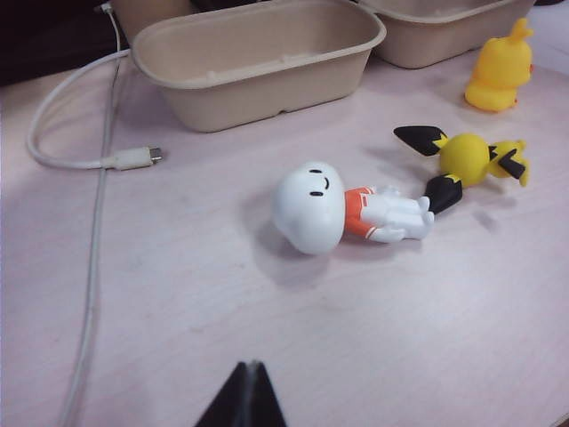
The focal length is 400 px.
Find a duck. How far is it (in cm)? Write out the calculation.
Position in the image: (500, 67)
Endpoints: (480, 54), (529, 75)
Apparent size = sqrt((529 - 480)^2 + (75 - 54)^2) = 53 px
Actual size ≈ 3.8 cm
Distance = focal length * actual size / apparent size = 400 * 3.8 / 53 = 28.7 cm
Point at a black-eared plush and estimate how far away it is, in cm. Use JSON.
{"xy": [471, 157], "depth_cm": 23.5}
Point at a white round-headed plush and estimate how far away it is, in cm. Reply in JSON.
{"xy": [311, 207], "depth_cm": 19.7}
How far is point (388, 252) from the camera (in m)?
0.220
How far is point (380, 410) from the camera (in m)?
0.166
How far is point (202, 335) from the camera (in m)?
0.190
